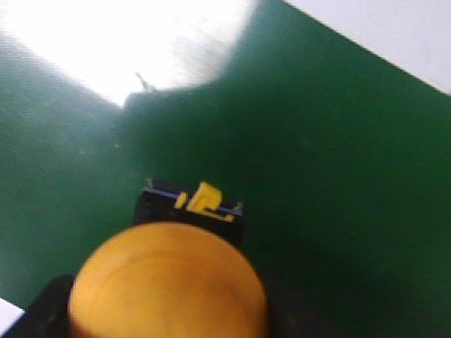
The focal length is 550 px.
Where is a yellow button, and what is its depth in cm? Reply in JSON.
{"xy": [169, 306], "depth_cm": 9.1}
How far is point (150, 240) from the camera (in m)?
0.100
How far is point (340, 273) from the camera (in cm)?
20.8
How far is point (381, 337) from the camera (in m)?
0.210
